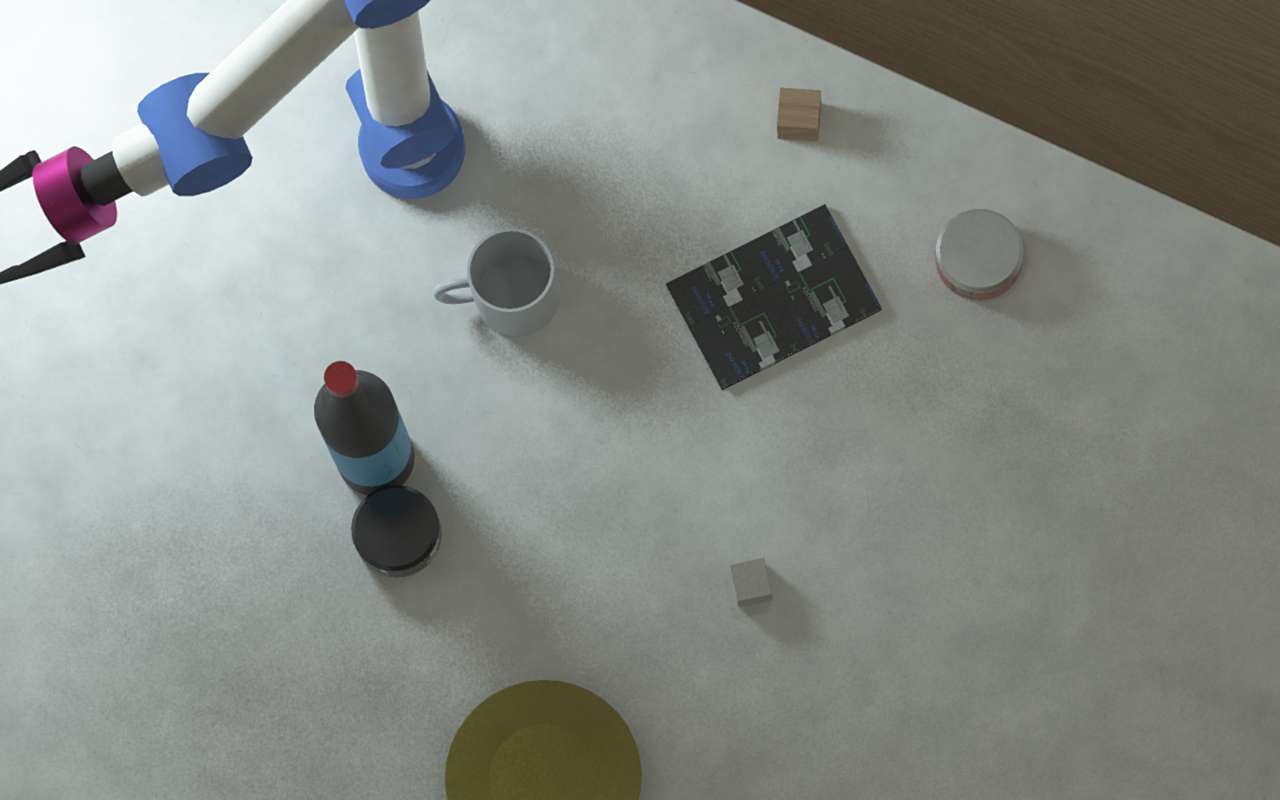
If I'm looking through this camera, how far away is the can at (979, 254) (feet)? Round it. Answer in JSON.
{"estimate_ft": 15}
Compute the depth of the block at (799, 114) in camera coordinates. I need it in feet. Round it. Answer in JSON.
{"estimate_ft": 15}
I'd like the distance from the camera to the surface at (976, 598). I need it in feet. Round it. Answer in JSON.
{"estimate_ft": 14}
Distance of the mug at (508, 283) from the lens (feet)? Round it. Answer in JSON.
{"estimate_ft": 15}
